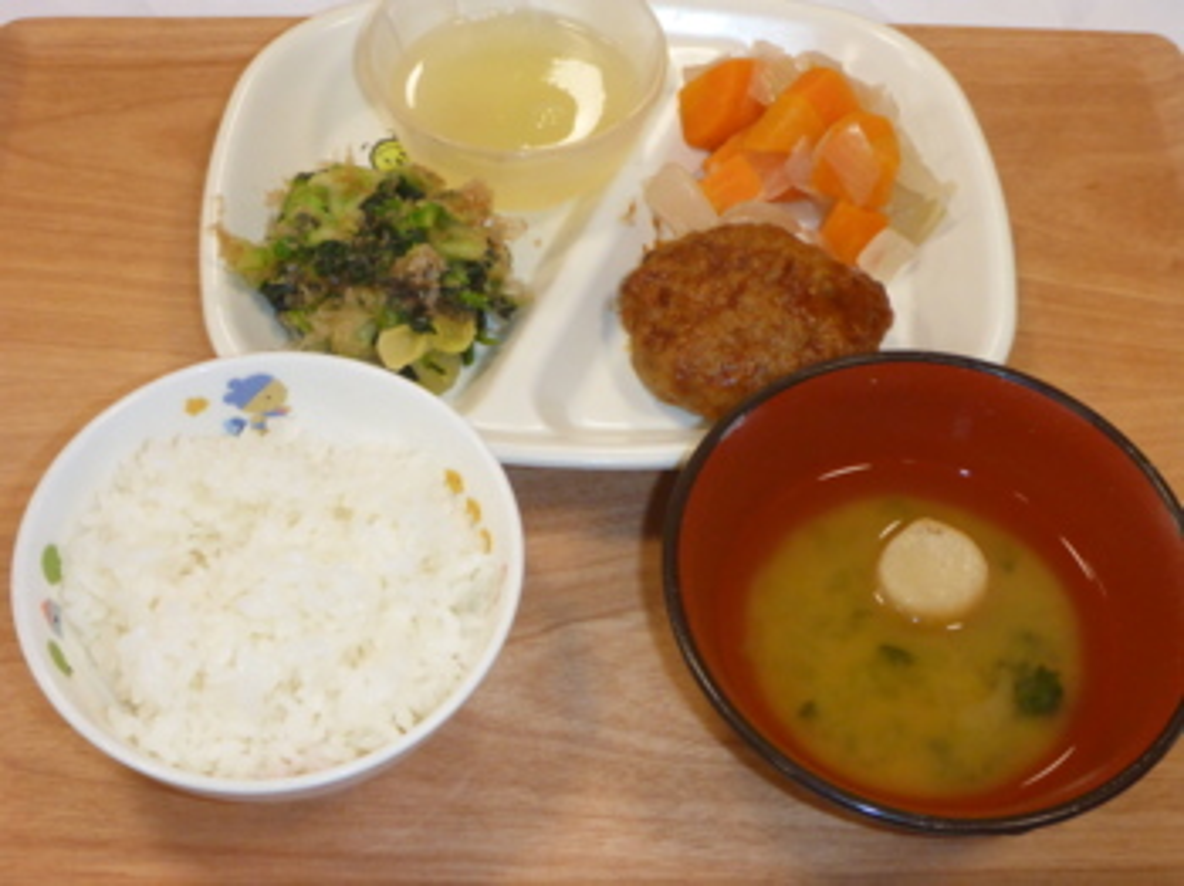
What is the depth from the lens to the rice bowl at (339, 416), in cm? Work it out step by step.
Edge pixels: (9, 573), (523, 573)
Physical span across the line of sight ~ 12.1 cm
Span in pixels = 523 - 9 = 514 px
Focal length ~ 1740 px
Depth = focal length * physical span / span in pixels = 1740 * 12.1 / 514 = 41.0 cm
